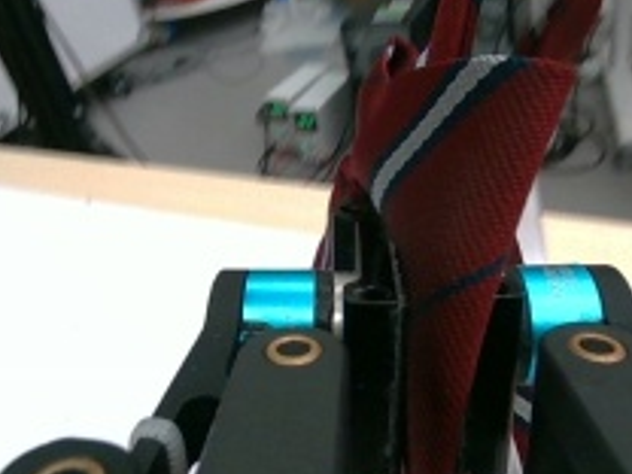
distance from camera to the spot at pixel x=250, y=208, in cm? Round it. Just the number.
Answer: 41
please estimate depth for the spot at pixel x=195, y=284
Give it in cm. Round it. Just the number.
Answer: 34
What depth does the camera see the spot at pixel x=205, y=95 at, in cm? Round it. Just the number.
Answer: 214
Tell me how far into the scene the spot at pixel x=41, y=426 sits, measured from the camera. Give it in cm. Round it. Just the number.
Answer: 28
